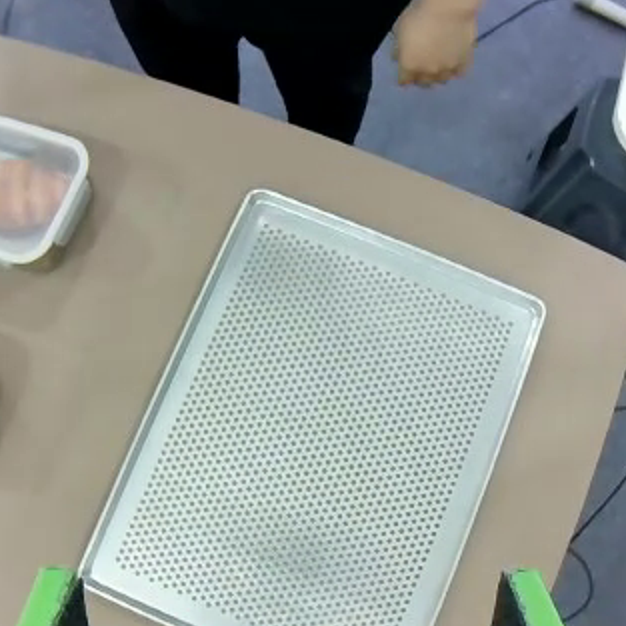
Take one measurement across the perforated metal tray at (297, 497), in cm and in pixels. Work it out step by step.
Physical size ~ 30.8 cm
Opposite edges: (160, 383), (474, 513)
Apparent size = sqrt((474 - 160)**2 + (513 - 383)**2) = 340 px
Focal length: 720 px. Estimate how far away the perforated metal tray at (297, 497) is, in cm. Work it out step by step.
Depth = focal length * physical size / apparent size = 720 * 30.8 / 340 = 65.2 cm
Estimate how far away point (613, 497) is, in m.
1.516
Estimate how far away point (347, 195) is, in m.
0.690
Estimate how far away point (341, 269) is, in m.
0.674
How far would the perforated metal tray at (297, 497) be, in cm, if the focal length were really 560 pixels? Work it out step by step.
Depth = focal length * physical size / apparent size = 560 * 30.8 / 340 = 50.7 cm
